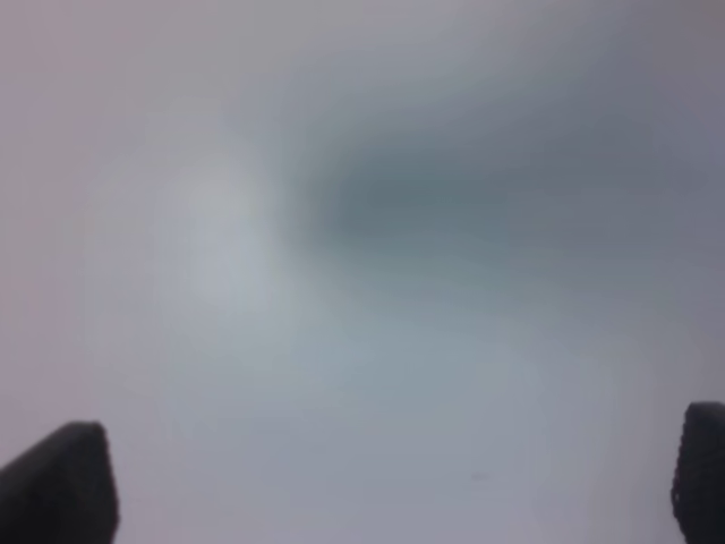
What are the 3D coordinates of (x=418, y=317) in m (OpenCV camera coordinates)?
(0.017, 0.015, 0.225)

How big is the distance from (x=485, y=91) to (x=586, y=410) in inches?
4.28

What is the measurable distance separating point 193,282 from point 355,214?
0.058 meters

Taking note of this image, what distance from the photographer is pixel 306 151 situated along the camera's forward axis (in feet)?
0.703

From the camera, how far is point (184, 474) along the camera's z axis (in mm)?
241

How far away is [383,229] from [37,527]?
0.142 meters

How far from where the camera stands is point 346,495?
24.0cm

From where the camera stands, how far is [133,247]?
223mm

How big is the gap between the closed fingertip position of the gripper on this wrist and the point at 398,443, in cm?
11.8

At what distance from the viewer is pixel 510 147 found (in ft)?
0.695

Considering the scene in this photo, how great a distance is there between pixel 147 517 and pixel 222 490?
0.029 metres

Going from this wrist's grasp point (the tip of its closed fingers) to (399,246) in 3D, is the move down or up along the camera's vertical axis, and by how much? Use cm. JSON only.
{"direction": "up", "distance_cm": 3.8}

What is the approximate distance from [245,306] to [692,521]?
0.149m

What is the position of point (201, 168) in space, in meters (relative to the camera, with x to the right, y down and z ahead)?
(-0.051, -0.033, 0.217)

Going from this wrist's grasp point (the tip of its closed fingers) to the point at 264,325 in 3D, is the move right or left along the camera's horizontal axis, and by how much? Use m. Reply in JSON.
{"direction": "left", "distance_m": 0.036}

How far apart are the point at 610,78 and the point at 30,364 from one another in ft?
0.678

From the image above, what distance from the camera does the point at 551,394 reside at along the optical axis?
229 mm

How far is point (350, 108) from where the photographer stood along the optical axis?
0.211m

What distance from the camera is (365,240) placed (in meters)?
0.220

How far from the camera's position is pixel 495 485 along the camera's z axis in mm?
237

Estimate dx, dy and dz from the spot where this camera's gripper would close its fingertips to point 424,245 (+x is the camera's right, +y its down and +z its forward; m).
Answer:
(0.016, -0.039, 0.099)

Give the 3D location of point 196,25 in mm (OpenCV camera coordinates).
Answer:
(-50, -74, 208)
